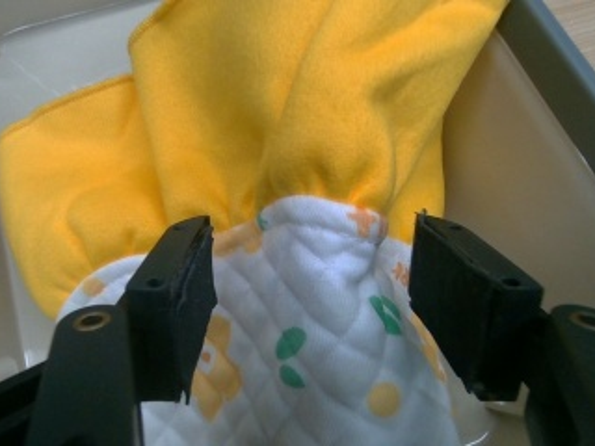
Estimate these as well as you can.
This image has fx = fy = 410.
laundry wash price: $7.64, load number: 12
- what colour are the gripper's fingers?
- black
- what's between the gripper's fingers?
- white quilted patterned fabric
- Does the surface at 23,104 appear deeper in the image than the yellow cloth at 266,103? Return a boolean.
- true
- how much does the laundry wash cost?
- the laundry wash costs $7.64.
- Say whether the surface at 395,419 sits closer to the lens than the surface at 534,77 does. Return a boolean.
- true
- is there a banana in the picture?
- no
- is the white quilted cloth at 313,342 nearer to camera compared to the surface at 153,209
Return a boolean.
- true
